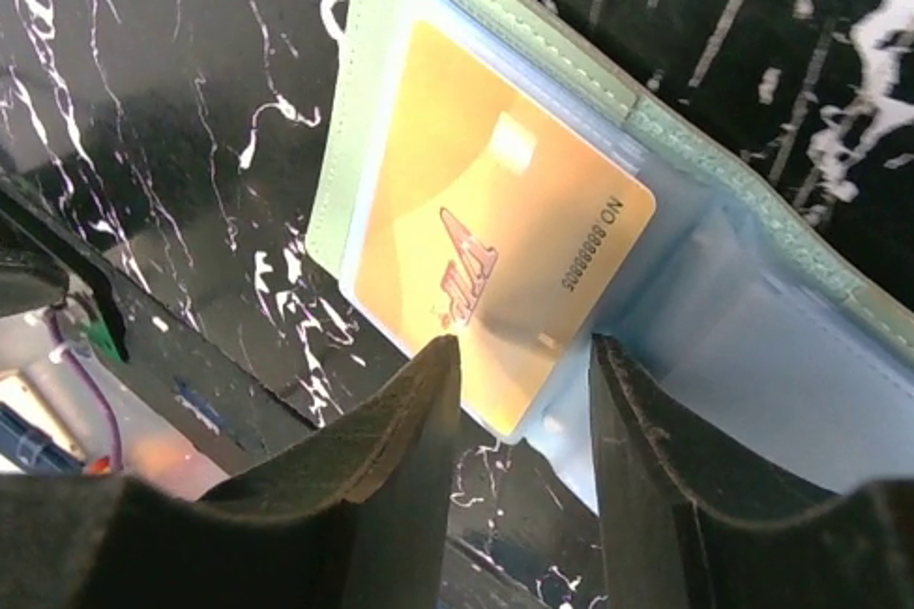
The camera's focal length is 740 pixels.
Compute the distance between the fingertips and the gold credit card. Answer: It's 1.1 inches.
